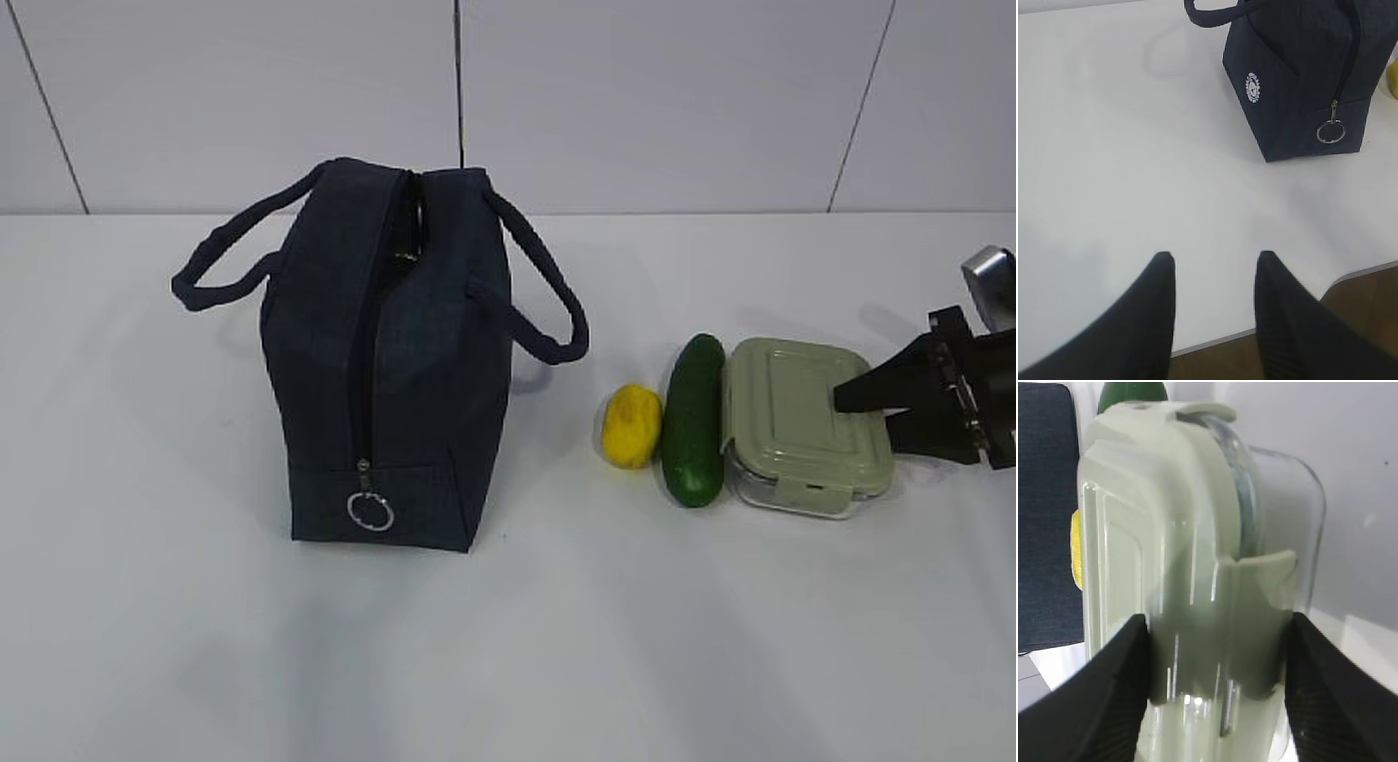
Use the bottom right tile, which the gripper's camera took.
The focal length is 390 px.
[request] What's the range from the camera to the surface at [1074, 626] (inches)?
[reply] ~14.5 inches
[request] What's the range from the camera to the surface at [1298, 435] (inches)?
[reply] ~5.4 inches
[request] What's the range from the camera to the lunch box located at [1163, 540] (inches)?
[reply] ~3.5 inches
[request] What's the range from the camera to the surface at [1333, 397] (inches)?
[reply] ~4.9 inches
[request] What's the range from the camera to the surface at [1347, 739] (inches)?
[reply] ~2.6 inches
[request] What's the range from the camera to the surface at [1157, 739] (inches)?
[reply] ~4.6 inches
